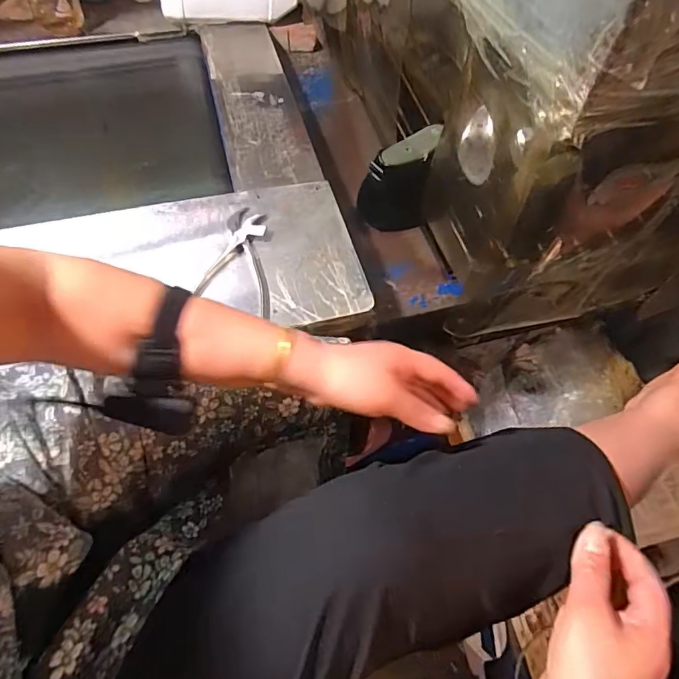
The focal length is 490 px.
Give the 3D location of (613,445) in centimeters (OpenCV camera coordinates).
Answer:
(25.6, 9.1, 49.1)

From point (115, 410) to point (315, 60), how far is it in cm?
86.5

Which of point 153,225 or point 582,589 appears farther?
point 153,225

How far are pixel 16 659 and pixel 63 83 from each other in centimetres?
83.5

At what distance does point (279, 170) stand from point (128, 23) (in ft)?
1.71

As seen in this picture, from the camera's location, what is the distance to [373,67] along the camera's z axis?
870mm

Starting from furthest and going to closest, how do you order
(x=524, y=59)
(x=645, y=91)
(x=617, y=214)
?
(x=617, y=214), (x=524, y=59), (x=645, y=91)

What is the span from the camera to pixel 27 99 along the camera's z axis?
778 millimetres

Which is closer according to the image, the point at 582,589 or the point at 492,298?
the point at 582,589

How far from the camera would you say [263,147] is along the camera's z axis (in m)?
0.72

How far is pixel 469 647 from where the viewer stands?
3.707ft

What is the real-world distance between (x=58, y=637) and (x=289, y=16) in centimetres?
101.4

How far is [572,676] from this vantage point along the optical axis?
1.112 feet

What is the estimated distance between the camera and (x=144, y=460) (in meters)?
0.47

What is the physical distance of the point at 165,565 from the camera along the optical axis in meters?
0.40

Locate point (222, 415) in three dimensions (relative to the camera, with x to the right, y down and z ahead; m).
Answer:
(-0.110, 0.064, 0.484)

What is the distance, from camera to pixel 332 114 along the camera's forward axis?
876mm

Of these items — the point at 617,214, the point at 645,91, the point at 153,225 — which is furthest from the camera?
the point at 153,225

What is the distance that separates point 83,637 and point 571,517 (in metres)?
0.34

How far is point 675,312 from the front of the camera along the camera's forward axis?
963 mm

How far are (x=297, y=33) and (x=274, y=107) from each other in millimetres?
275

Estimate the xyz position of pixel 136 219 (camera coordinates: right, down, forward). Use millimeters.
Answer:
(-266, -164, 626)
